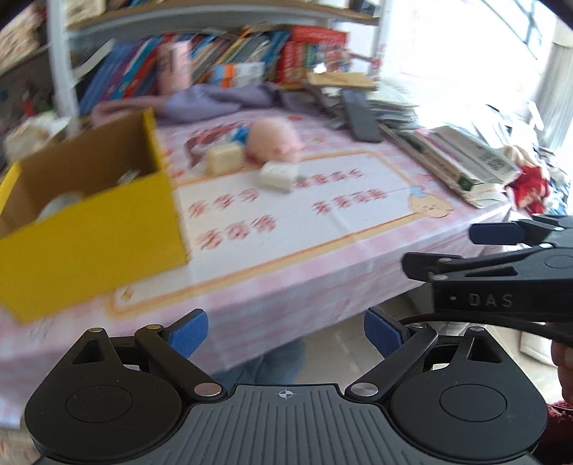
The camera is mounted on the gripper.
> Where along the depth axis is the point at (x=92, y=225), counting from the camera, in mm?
180
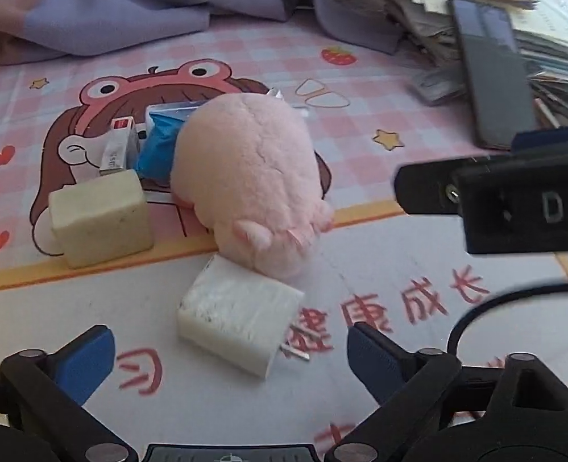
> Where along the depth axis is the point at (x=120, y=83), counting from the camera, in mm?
347
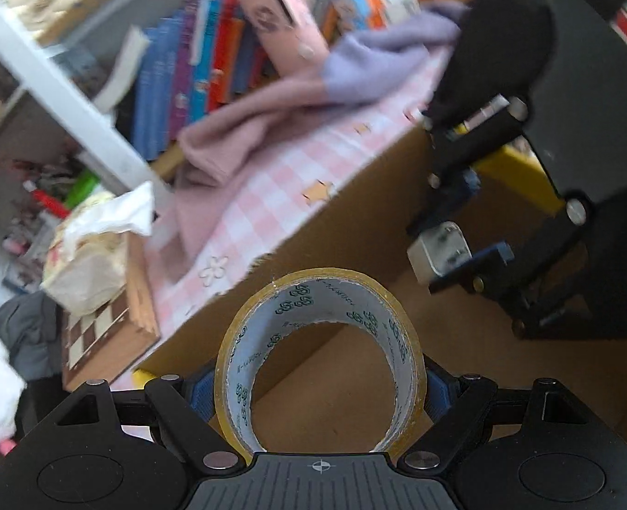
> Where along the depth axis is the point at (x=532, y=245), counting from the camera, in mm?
101
